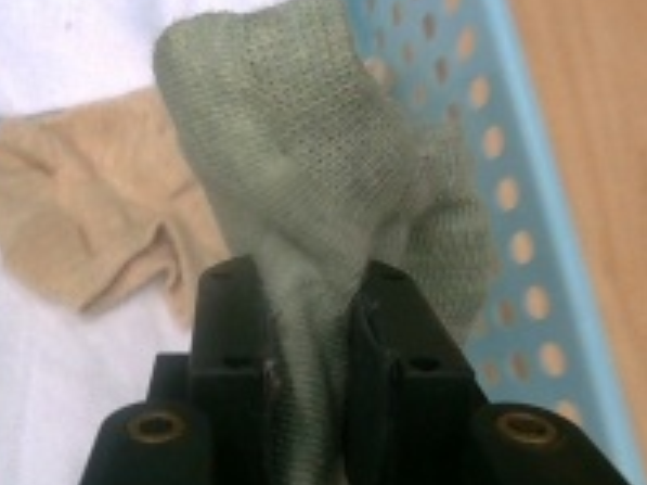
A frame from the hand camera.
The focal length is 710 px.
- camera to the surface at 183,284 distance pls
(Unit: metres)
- About 0.214 metres
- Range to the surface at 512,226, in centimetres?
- About 19.8 centimetres
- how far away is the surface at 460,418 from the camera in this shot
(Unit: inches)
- About 3.0 inches
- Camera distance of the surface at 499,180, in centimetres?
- About 20.1 centimetres
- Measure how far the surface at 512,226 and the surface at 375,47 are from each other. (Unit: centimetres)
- About 9.6 centimetres
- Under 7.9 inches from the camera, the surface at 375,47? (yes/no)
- No
